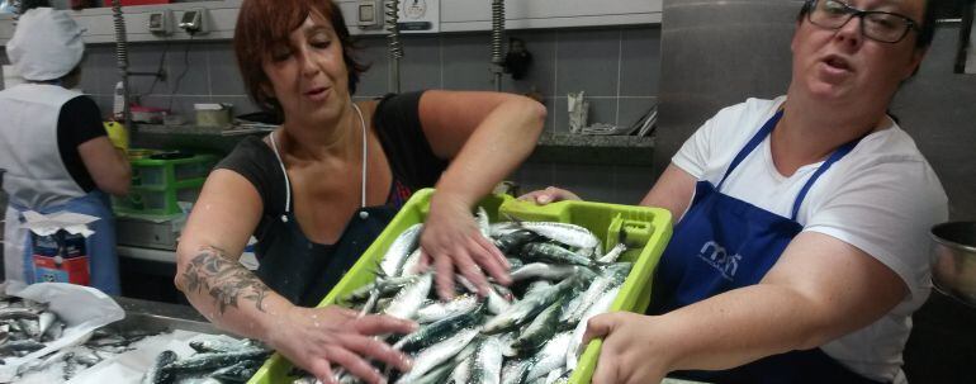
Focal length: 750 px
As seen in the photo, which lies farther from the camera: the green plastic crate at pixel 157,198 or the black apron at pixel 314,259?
The green plastic crate
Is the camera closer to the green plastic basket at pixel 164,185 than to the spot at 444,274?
No
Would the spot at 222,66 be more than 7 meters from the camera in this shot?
No
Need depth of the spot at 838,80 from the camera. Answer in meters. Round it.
1.1 meters
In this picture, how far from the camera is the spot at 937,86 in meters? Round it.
1.5 meters
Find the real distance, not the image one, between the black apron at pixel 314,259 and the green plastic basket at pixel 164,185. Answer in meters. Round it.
1.3 meters
